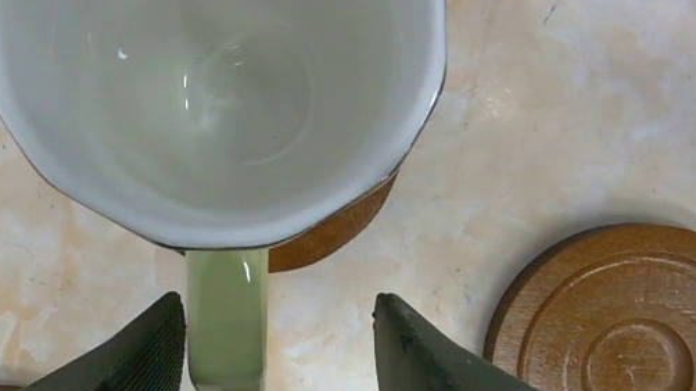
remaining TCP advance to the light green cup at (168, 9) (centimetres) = 3.7
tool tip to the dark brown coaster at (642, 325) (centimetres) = 15.2
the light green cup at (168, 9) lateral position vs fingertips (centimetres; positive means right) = -2.4
